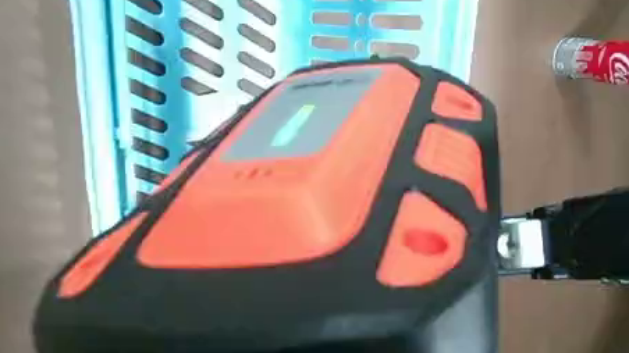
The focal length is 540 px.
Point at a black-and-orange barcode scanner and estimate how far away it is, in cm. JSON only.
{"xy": [267, 349], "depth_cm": 5.6}
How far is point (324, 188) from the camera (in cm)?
7.7
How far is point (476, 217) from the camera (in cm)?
7.7
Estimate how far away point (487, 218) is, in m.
0.079
